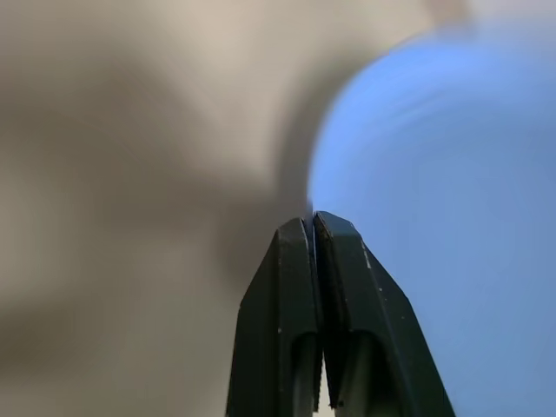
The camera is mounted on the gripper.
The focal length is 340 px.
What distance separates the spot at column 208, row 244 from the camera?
Maybe 11.1 centimetres.
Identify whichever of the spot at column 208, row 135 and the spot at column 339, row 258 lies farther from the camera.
The spot at column 208, row 135, by depth.
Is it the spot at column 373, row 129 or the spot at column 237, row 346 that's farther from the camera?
It's the spot at column 373, row 129.
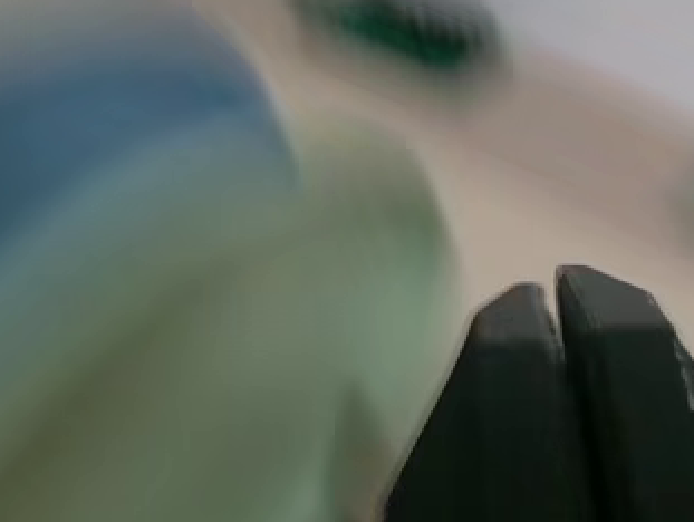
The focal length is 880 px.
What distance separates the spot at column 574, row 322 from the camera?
Maybe 7.9 centimetres.
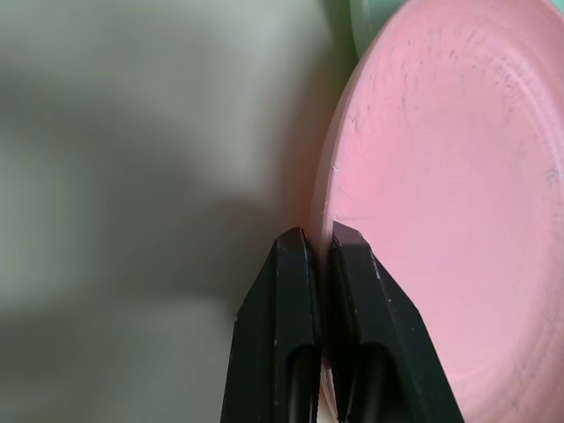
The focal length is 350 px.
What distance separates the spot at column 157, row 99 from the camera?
Maybe 9.6 centimetres.
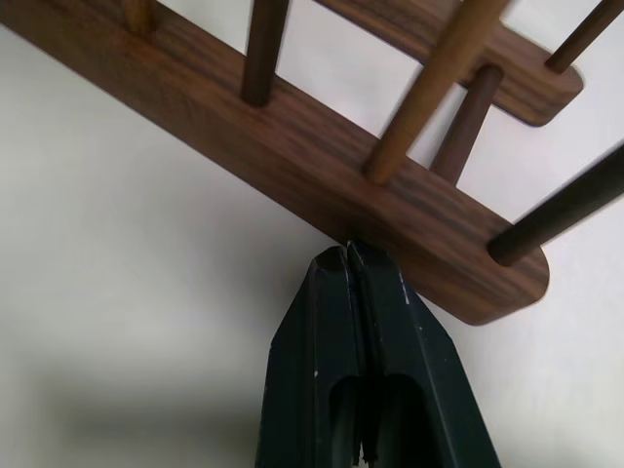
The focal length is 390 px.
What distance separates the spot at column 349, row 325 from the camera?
Maybe 6.4 centimetres.
